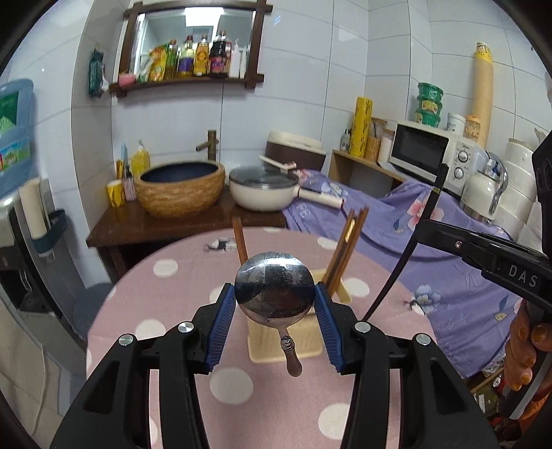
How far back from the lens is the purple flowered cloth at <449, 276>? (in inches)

21.2 inches or so.

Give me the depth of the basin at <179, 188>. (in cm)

64.5 centimetres.

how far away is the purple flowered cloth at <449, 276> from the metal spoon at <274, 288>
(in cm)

Roughly 74.4 centimetres.

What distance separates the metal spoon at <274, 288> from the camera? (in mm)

Around 114 millimetres.

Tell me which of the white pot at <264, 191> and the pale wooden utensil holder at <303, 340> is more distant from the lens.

The farther one is the white pot.

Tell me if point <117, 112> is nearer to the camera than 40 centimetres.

No.

